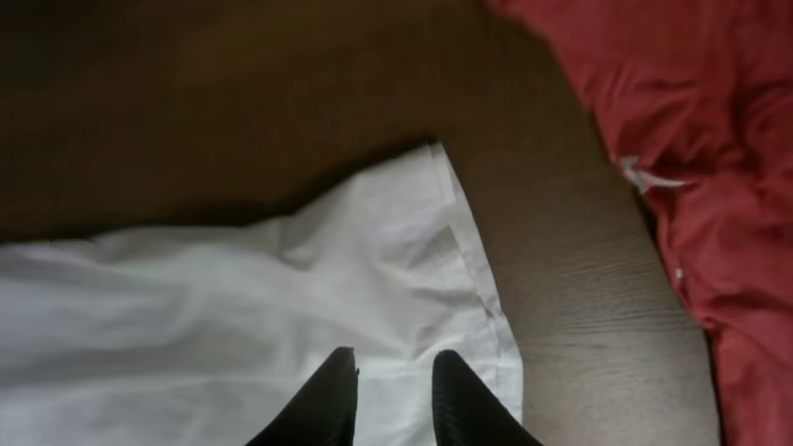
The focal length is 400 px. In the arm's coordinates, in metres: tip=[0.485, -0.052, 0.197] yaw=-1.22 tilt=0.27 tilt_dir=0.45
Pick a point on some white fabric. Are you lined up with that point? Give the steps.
White fabric: pixel (175, 323)
Going straight down, the gripper lands at: (402, 225)
Gap right in the picture ≈ -0.176 m
Gap up in the picture ≈ -0.079 m
Picture right, in the arm's axes = (cos(yaw), sin(yaw)) = (cos(-1.22), sin(-1.22)) = (0.344, -0.939)
Picture up, in the arm's axes = (-sin(yaw), cos(yaw)) = (0.939, 0.344)
Move = gap right * picture right + gap up * picture up = -0.176 * (0.344, -0.939) + (-0.079) * (0.939, 0.344) = (-0.135, 0.138) m
Goal = tip + move = (0.485, -0.052) + (-0.135, 0.138) = (0.350, 0.086) m
Length of the move = sqrt((-0.135)^2 + 0.138^2) = 0.193 m
Lined up (within 0.02 m)? 0.193 >= 0.02, so no
